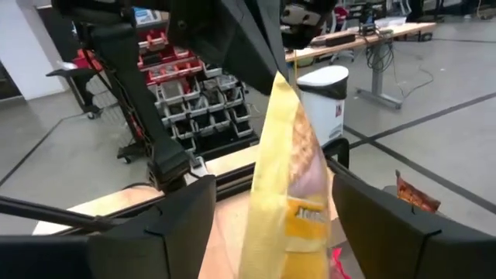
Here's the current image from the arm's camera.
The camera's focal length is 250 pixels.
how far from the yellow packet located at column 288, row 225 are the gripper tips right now About 0.022 meters.
